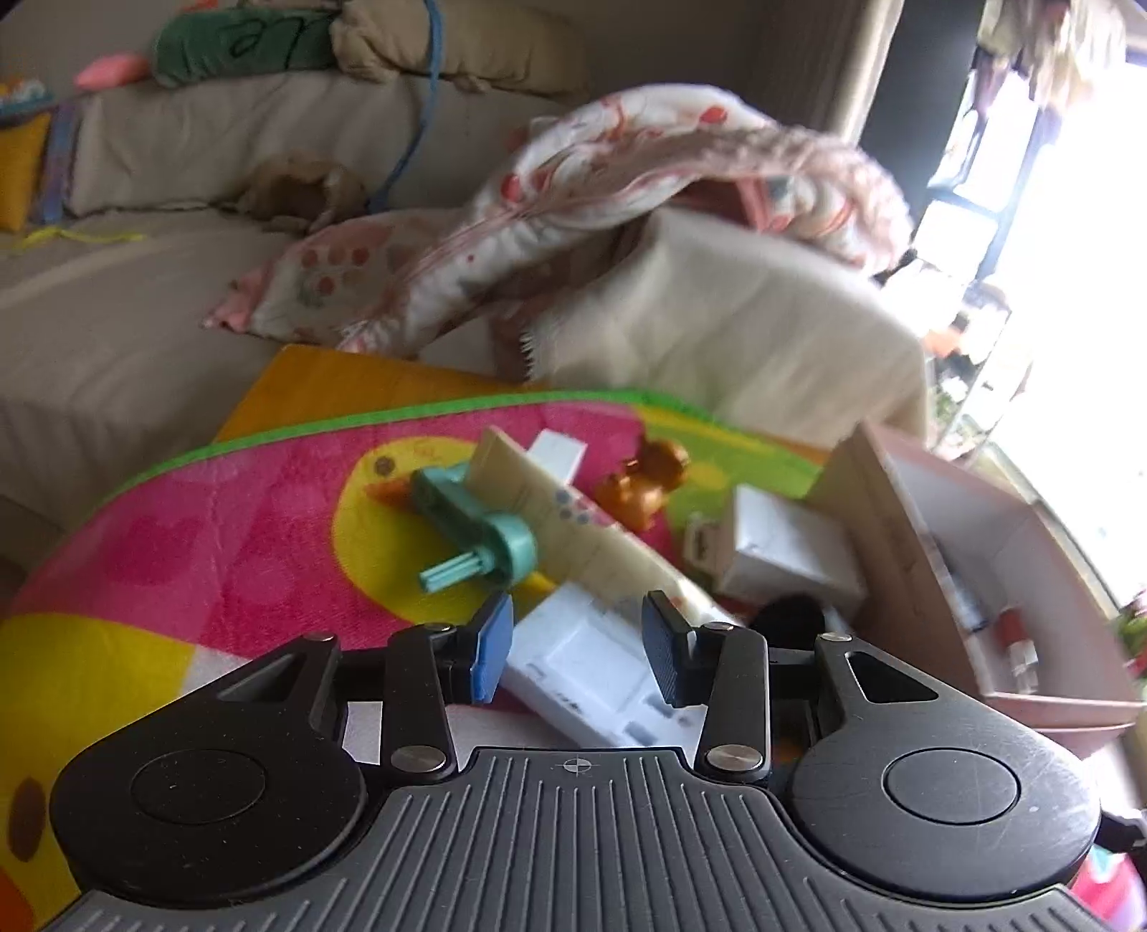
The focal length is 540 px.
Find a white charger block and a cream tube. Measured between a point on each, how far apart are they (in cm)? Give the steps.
White charger block: pixel (594, 666), depth ≈ 17.5 cm
Cream tube: pixel (573, 522), depth ≈ 20.2 cm
Offset across the image ≈ 4.8 cm
Depth offset = 20.2 − 17.5 = 2.7 cm
Straight-line distance = √(offset across the image² + depth offset²) = √(4.8² + 2.7²) = 5.5 cm
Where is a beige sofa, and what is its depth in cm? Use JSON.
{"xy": [144, 287], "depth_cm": 46.2}
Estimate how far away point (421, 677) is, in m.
0.080
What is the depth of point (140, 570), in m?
0.156
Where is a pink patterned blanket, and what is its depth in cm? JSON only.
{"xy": [610, 186], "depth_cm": 33.8}
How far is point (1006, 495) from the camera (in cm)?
30.1
